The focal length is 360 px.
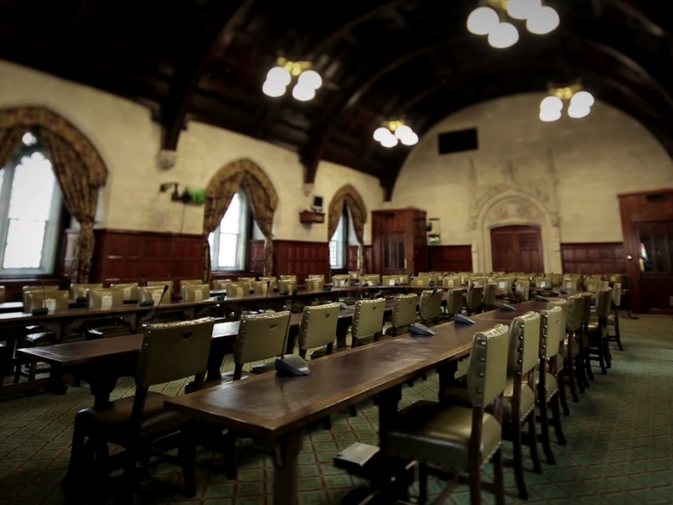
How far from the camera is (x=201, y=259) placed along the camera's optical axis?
943 cm

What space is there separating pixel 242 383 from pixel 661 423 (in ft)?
11.0

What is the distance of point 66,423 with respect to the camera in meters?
3.18

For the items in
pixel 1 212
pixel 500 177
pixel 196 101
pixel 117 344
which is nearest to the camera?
pixel 117 344

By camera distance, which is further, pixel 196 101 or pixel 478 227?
pixel 478 227

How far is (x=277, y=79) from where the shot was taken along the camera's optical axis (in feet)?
22.7

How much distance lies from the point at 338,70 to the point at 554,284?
26.6ft

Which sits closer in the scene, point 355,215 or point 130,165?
point 130,165

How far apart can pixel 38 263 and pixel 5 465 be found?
683 centimetres

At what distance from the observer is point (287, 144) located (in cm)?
1149

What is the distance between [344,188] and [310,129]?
2.60m

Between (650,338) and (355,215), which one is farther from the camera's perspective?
(355,215)

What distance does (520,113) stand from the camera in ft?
42.2

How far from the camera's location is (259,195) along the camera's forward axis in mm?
10869

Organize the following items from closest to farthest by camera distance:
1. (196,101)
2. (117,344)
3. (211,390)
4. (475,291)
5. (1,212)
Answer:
1. (211,390)
2. (117,344)
3. (475,291)
4. (1,212)
5. (196,101)

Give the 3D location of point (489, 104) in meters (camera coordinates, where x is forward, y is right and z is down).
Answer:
(13.49, 5.84, -5.62)

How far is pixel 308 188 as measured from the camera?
1188 cm

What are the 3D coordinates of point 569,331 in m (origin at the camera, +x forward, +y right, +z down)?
(2.93, 1.95, 0.66)

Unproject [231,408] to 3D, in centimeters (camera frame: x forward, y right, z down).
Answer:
(136, -38, 58)

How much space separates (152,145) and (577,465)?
941cm

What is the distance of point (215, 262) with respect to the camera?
34.6ft

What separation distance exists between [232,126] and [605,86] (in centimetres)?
1128

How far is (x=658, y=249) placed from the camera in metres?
9.84
